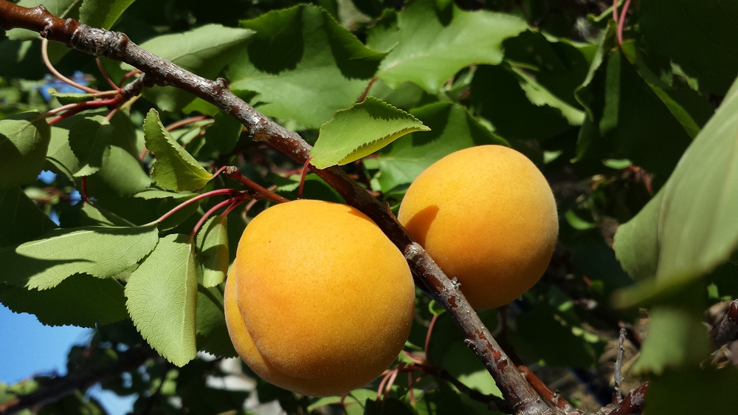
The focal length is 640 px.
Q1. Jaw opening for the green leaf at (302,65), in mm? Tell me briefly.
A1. It measures about 48mm.

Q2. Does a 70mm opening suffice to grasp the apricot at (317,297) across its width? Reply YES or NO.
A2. YES

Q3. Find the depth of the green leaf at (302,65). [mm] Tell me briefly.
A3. I'd say 218mm.

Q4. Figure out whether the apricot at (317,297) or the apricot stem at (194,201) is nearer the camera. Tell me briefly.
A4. It looks like the apricot is nearer.

